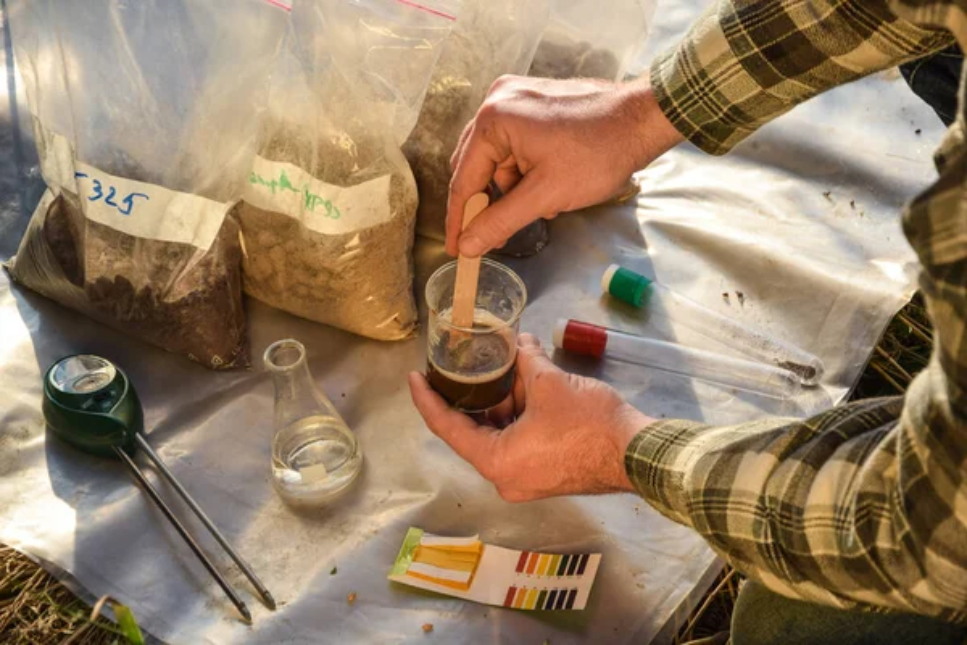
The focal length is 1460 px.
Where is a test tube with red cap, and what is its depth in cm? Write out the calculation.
Pixel: (674, 358)
Edge pixels: (555, 329), (796, 387)
Size in the image = sqrt((796 - 555)**2 + (387 - 329)**2) = 248 px
Actual size ~ 15.2 cm
Depth = focal length * actual size / size in the image = 1460 * 15.2 / 248 = 89.5 cm
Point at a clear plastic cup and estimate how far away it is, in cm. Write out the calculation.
Pixel: (479, 345)
Edge pixels: (466, 411), (485, 258)
Size in the image = sqrt((485 - 466)**2 + (411 - 258)**2) = 154 px
Actual size ~ 8.2 cm
Depth = focal length * actual size / size in the image = 1460 * 8.2 / 154 = 77.7 cm
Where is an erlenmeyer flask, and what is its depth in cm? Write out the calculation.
Pixel: (307, 432)
Edge pixels: (284, 341), (324, 500)
Size in the image = sqrt((324 - 284)**2 + (500 - 341)**2) = 164 px
Actual size ~ 9.3 cm
Depth = focal length * actual size / size in the image = 1460 * 9.3 / 164 = 82.8 cm
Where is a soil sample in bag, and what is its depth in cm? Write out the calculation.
Pixel: (139, 281)
Edge pixels: (24, 236), (244, 321)
Size in the image = sqrt((244 - 24)**2 + (321 - 236)**2) = 236 px
Actual size ~ 13.9 cm
Depth = focal length * actual size / size in the image = 1460 * 13.9 / 236 = 86.0 cm
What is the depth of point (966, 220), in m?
0.571
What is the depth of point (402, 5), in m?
0.829
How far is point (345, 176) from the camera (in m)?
0.838
